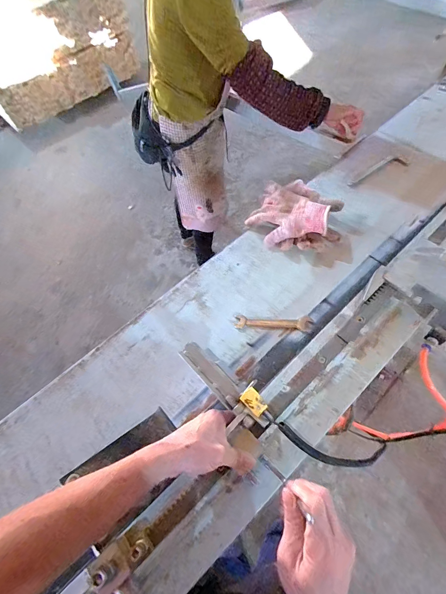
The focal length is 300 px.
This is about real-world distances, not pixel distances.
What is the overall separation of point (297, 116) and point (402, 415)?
1219 millimetres

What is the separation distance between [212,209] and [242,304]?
2.431 feet

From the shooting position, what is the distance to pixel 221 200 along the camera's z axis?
4.059ft

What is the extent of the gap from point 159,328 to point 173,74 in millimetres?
779

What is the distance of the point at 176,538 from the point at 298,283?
47.9 cm

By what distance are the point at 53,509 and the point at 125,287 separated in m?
1.35

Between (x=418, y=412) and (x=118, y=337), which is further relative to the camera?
(x=418, y=412)

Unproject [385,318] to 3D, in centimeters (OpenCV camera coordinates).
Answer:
(31.0, 4.1, 56.7)

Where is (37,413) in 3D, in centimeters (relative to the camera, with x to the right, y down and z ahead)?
(-32.8, 20.7, 52.7)

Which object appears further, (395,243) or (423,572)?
(423,572)

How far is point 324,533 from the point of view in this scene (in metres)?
0.29

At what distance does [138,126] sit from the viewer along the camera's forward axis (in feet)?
3.25

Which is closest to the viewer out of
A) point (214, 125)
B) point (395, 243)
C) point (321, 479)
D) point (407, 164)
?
point (395, 243)

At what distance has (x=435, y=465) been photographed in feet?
3.77

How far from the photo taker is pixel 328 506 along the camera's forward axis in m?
0.31

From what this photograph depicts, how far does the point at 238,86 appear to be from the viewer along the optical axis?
2.365 ft

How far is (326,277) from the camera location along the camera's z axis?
2.031ft

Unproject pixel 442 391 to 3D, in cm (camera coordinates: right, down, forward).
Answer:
(94.1, 40.4, 127.1)

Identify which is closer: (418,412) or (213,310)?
(213,310)

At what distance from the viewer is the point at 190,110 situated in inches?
36.19

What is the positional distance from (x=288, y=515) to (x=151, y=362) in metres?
0.33

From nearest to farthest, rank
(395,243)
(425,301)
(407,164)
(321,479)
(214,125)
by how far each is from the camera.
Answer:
(425,301) < (395,243) < (407,164) < (214,125) < (321,479)

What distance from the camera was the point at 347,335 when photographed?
1.643 ft
